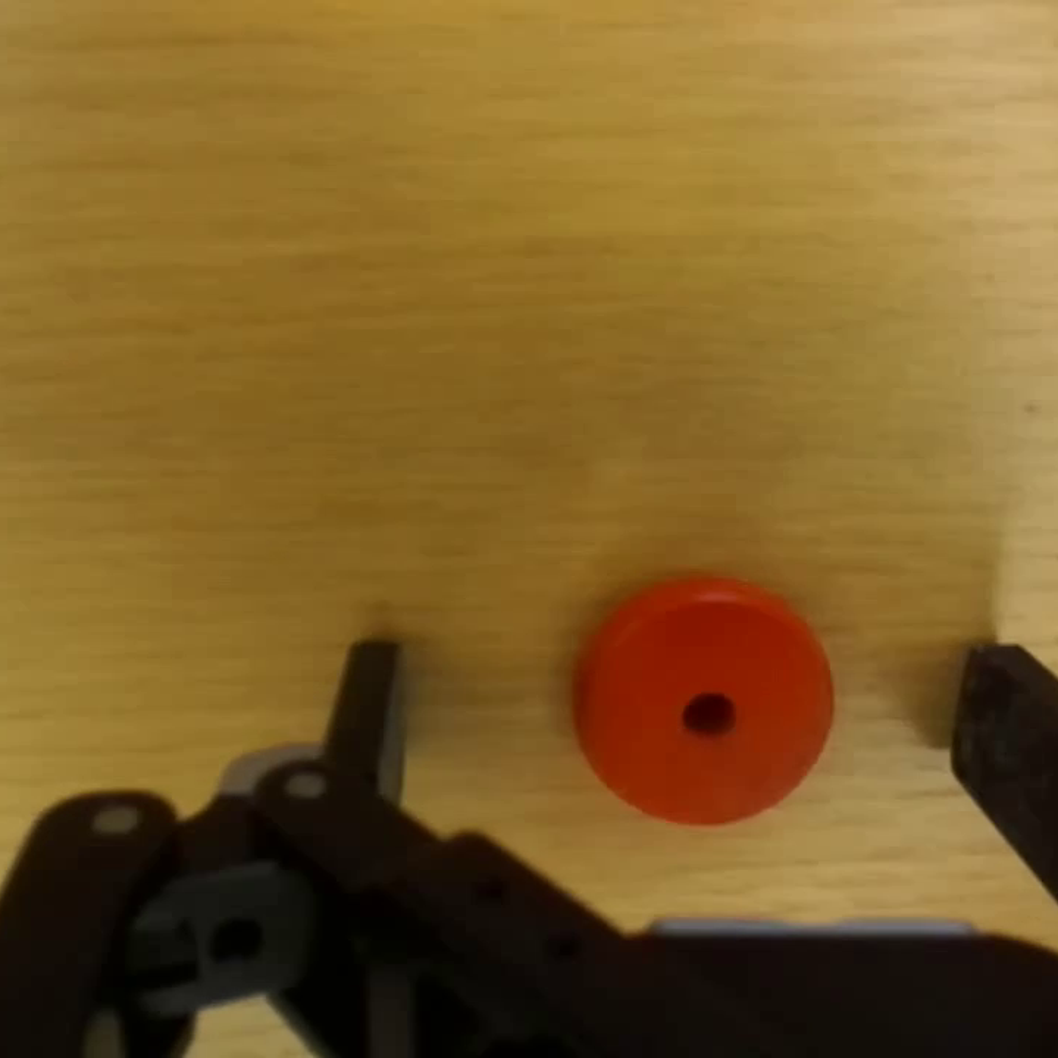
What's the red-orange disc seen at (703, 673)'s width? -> That'd be about 36 millimetres.
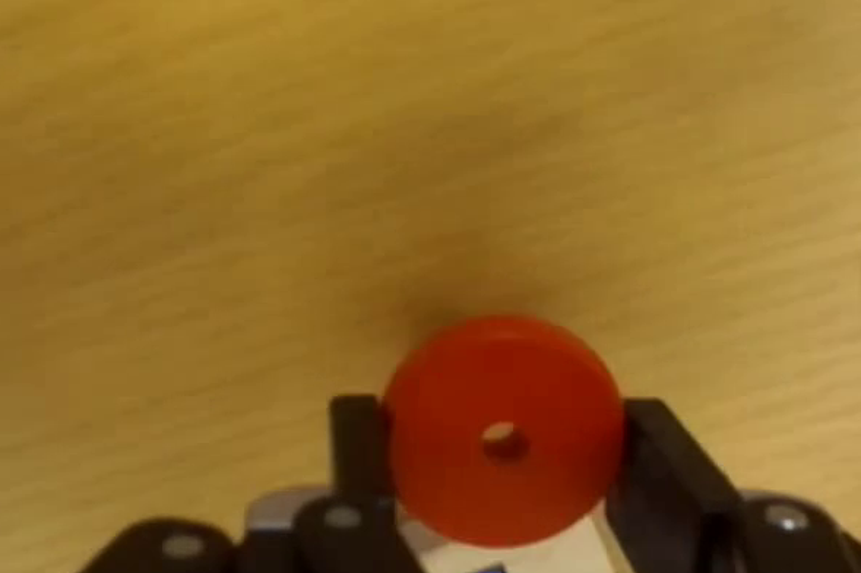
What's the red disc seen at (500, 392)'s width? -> That'd be about 34 millimetres.
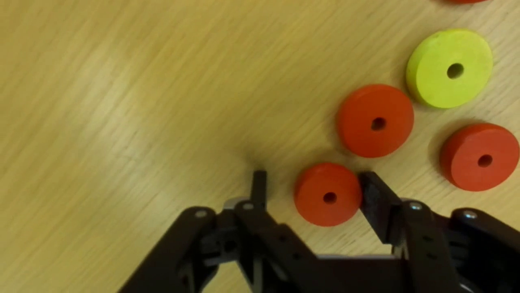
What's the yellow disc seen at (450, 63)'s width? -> That'd be about 37 millimetres.
